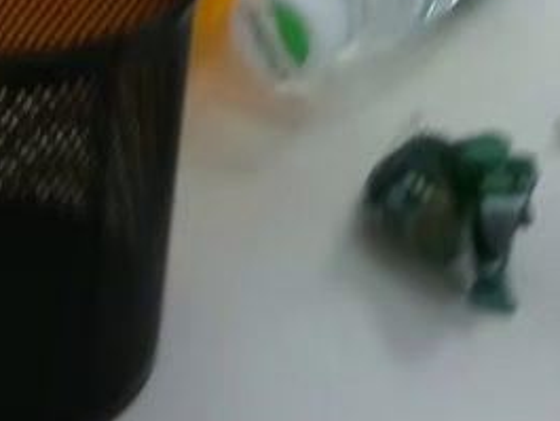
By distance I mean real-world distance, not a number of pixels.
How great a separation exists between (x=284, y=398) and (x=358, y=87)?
0.128 meters

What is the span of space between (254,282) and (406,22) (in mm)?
112

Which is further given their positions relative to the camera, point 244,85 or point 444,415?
point 244,85

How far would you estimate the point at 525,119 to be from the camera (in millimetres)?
392

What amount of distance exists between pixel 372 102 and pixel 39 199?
6.71 inches

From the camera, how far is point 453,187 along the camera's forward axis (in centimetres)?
31.7

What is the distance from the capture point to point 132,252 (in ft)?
0.870

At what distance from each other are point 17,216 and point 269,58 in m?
0.136

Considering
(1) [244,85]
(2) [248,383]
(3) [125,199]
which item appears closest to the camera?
(3) [125,199]

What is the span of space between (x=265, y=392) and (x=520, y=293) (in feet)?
0.250

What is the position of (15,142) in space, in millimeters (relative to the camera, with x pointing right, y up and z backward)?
(-47, 12, -226)

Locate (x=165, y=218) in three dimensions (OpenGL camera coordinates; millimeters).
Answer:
(-25, -2, -278)

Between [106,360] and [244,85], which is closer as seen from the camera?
[106,360]

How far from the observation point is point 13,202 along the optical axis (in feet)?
0.779

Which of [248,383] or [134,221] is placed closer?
[134,221]

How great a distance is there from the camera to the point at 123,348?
27.8 cm

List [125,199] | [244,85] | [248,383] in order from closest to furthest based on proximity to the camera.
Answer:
[125,199] < [248,383] < [244,85]

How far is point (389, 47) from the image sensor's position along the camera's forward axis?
1.320ft

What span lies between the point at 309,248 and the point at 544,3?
16.1 cm

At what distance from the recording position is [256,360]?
30.5cm

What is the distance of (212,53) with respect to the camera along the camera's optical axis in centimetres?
39.9

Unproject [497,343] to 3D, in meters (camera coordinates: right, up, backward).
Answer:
(0.052, -0.032, -0.319)

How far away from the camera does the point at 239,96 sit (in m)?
0.384
